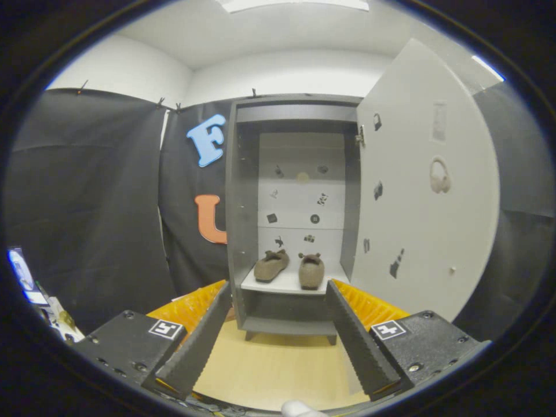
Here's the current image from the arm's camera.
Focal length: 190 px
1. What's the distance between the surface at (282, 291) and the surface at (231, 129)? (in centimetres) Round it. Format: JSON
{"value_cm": 57}
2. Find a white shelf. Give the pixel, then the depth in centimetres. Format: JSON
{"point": [283, 284], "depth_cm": 56}
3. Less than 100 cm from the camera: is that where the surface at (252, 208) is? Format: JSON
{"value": true}
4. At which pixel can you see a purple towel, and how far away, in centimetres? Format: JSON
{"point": null, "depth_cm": null}
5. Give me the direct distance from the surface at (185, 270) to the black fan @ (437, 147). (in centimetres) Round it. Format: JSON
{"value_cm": null}
